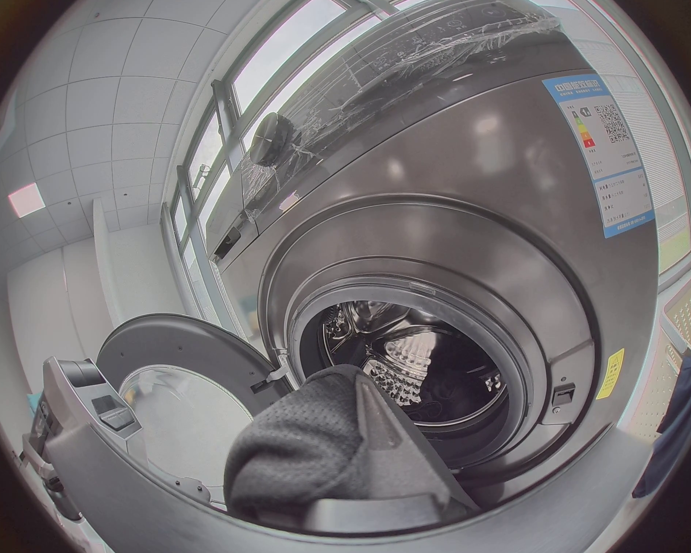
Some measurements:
- point x=196, y=347 depth (from camera): 24.5 cm.
- point x=377, y=309 distance from lens: 53.5 cm.
- point x=394, y=256 distance from lens: 15.3 cm.
- point x=268, y=324 distance from viewpoint: 30.2 cm.
